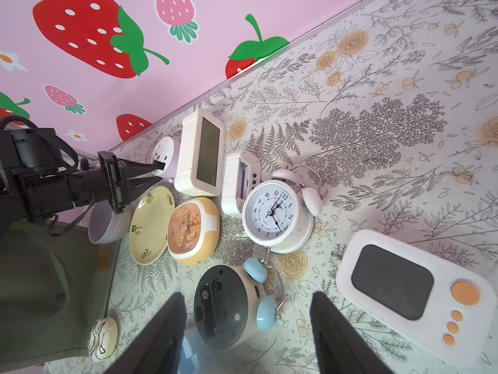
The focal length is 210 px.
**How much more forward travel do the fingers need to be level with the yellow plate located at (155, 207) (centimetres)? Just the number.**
33.8

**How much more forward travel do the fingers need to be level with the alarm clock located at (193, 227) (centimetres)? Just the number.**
22.3

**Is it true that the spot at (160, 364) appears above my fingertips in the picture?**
Nope.

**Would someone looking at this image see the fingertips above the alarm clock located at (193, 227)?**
Nope.

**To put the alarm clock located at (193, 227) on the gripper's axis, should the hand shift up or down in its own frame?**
down

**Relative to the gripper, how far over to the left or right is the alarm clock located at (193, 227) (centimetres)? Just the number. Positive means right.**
-9.3

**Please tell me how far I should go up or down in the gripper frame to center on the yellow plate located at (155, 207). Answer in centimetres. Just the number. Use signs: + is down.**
16.2

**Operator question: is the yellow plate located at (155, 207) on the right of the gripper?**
Nope.

